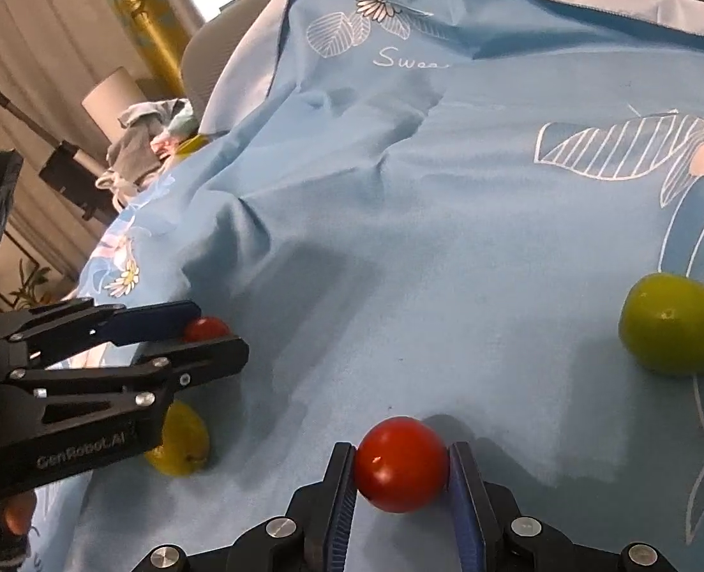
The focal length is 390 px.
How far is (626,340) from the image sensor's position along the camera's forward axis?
0.104 m

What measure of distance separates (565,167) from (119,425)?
210mm

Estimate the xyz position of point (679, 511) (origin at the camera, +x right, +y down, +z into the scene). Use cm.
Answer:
(9.3, 6.1, 6.9)

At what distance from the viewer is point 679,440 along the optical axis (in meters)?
0.083

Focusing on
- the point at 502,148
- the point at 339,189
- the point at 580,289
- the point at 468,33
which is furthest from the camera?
the point at 468,33

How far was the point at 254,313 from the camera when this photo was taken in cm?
21.8

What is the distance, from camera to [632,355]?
0.105 m

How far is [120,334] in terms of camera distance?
0.174m

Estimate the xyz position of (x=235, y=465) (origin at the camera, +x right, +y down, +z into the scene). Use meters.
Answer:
(-0.054, 0.076, 0.155)

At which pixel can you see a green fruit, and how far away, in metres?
[680, 323], 0.087 metres

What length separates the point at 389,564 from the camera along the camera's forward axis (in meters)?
0.102

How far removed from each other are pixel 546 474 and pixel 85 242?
218.1cm

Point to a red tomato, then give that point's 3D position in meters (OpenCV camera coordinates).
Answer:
(400, 463), at (0.013, 0.048, 0.099)

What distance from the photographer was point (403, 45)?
40.7 cm

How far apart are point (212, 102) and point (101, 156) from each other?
3.301 feet

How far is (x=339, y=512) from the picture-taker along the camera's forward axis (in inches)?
3.20

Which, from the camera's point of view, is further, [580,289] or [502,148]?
[502,148]

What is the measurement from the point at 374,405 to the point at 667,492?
0.361 ft

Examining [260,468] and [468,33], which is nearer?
[260,468]
